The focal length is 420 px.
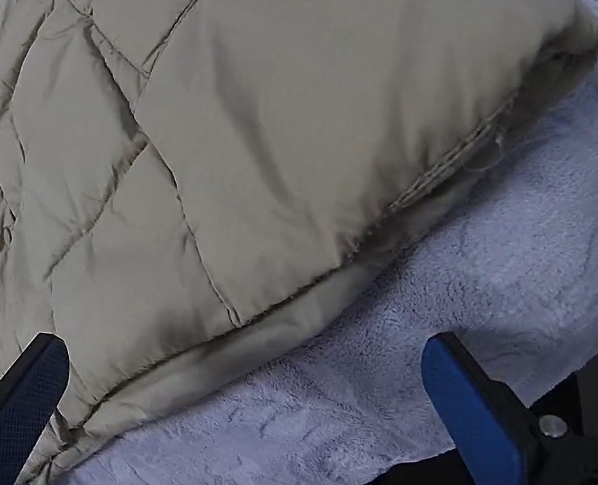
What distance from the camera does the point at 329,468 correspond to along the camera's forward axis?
0.147 meters

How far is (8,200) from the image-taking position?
0.726ft

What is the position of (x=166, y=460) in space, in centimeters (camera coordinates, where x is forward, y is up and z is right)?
(19.3, -11.6, -6.6)

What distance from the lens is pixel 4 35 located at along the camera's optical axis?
20.4 centimetres

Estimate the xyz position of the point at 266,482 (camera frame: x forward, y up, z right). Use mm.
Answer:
(164, -106, -11)

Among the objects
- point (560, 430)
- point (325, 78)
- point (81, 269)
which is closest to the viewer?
point (560, 430)

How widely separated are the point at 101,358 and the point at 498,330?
0.140m

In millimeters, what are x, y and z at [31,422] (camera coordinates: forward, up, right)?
(77, -43, -60)

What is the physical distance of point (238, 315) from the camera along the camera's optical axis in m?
0.109

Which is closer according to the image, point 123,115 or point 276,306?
point 276,306

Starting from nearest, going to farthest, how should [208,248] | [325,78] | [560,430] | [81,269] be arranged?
1. [560,430]
2. [325,78]
3. [208,248]
4. [81,269]

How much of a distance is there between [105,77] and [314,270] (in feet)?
0.374

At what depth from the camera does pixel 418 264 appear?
11.2cm

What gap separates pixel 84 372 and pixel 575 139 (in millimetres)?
195

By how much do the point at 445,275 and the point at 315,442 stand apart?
0.262 feet

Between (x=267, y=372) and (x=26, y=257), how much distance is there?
165mm

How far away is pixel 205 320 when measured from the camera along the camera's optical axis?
0.116 metres

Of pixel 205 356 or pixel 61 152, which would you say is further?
pixel 61 152

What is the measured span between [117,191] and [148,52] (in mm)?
50

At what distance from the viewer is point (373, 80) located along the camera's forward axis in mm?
79

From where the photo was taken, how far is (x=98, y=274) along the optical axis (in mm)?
149

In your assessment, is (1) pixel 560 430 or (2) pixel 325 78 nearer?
(1) pixel 560 430

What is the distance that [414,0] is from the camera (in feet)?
0.234
